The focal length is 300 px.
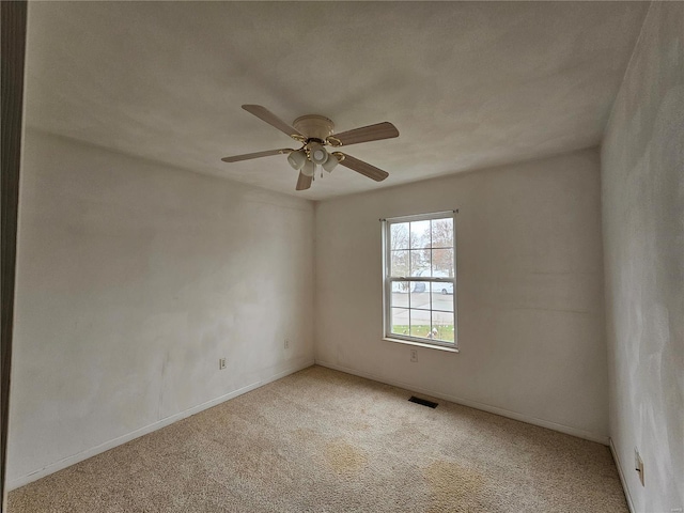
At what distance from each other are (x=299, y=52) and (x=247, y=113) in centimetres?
64

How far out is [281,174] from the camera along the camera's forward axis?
305 centimetres

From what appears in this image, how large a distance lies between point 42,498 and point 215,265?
1.96 meters

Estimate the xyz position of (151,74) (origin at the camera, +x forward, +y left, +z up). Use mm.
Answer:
(1460, 918, 877)

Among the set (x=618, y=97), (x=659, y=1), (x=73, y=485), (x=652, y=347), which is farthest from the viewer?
(x=73, y=485)

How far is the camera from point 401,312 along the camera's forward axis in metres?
3.63

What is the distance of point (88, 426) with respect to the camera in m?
2.26

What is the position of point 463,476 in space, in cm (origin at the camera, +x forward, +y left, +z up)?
(204, -82, -148)

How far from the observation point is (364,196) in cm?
380

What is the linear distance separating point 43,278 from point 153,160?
1.21 meters

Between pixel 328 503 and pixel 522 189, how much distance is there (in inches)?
112

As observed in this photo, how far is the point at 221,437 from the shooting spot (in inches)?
98.2

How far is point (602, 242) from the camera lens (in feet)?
7.75

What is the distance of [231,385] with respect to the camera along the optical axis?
10.6 feet

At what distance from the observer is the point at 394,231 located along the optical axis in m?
3.71

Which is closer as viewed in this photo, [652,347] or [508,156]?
[652,347]

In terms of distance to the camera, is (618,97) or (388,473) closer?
(618,97)

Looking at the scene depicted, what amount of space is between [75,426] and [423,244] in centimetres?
343

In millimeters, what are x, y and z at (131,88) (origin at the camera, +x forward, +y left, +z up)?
(1572, 1089, 873)

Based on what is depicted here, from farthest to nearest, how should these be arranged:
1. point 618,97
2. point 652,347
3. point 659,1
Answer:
point 618,97
point 652,347
point 659,1

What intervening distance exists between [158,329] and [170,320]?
12 centimetres

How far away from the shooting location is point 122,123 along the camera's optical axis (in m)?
1.95

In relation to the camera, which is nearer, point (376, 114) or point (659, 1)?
point (659, 1)
